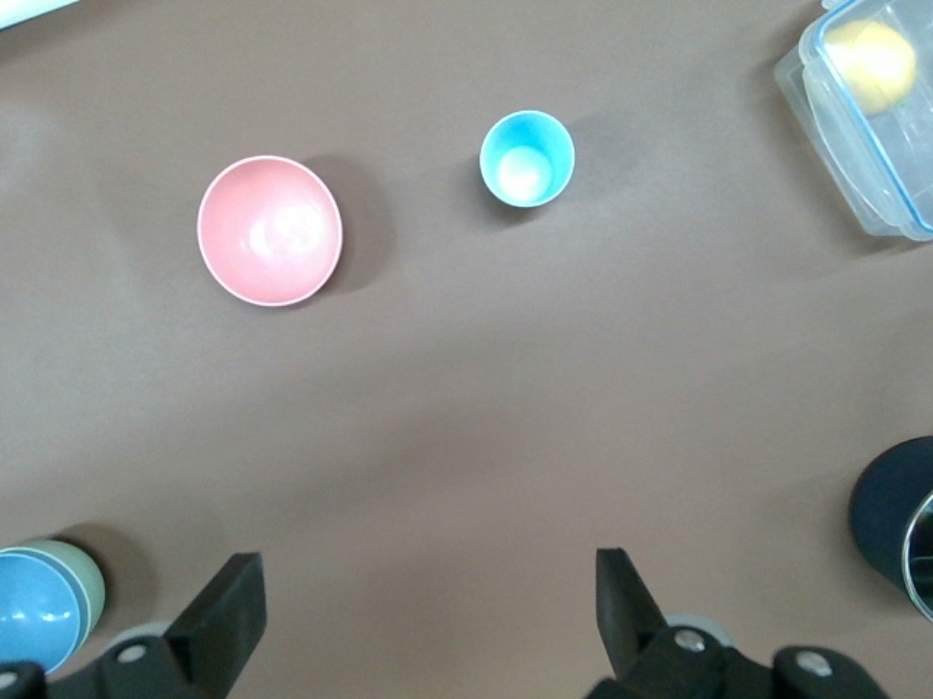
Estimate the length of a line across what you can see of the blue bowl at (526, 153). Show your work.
Physical size ≈ 8.5 cm
Opposite edges: (526, 111), (526, 207)
Size in pixels = 207 − 111 = 96 px
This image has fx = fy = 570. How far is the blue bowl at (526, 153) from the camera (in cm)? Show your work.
Depth = focal length × physical size / size in pixels = 570 × 8.5 / 96 = 50.5 cm
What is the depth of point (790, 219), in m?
0.524
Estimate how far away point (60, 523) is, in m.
0.631
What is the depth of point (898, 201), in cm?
47.4
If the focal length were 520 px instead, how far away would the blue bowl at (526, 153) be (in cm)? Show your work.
Depth = focal length × physical size / size in pixels = 520 × 8.5 / 96 = 46.0 cm
